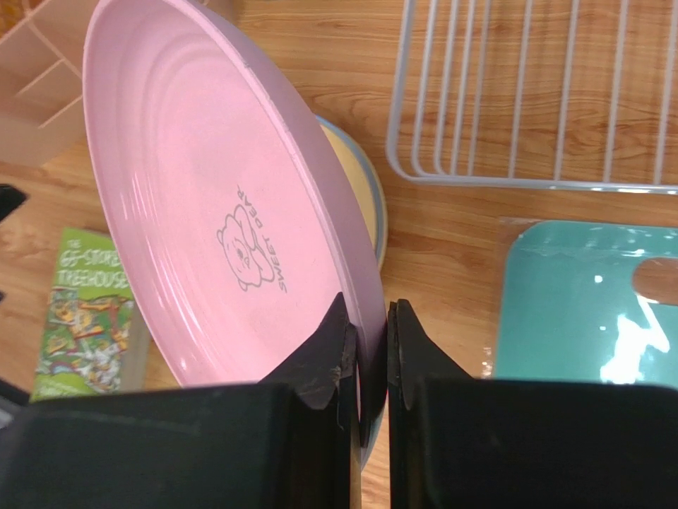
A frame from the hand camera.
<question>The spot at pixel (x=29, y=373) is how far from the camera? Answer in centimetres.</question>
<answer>Maybe 56.9 cm.</answer>
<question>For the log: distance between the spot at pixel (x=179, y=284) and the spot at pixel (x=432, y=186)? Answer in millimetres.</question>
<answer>roughly 208 mm</answer>
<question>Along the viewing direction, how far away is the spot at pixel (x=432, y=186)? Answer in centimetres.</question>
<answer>Maybe 35.9 cm.</answer>
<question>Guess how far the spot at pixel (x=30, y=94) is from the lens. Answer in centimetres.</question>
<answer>Looks like 50.5 cm.</answer>
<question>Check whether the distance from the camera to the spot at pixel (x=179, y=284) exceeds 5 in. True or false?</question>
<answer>true</answer>
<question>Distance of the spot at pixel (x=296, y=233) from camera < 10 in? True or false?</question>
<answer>true</answer>
